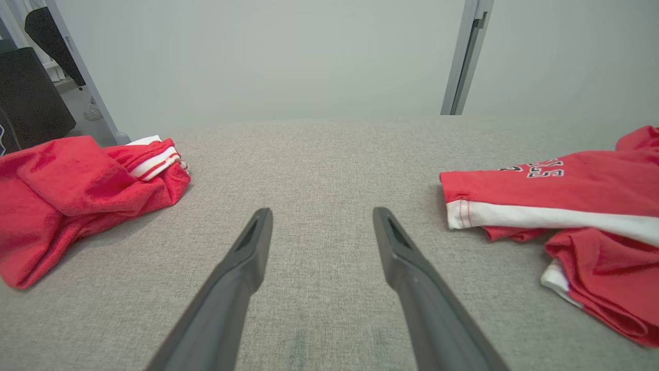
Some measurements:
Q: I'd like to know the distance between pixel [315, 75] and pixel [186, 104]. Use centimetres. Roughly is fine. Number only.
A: 36
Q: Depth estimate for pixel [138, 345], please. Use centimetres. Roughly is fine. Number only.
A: 15
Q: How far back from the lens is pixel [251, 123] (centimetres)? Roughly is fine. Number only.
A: 41
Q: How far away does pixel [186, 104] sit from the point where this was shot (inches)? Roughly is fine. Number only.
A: 27
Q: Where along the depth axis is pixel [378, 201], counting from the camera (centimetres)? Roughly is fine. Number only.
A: 23
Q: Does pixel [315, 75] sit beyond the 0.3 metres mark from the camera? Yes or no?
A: yes
